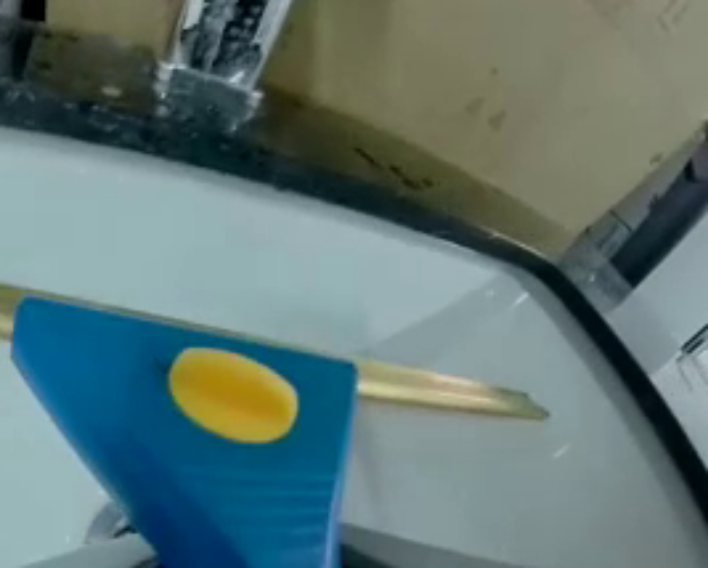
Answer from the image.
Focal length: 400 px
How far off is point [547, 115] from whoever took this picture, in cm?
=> Approximately 29.6 centimetres.
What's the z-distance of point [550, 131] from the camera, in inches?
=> Looks like 12.2 inches.
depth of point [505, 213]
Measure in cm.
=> 29.8 centimetres or so.
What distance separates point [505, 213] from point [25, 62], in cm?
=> Close to 29.7 centimetres.
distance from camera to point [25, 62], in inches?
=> 4.0 inches.
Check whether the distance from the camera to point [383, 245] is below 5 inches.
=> no
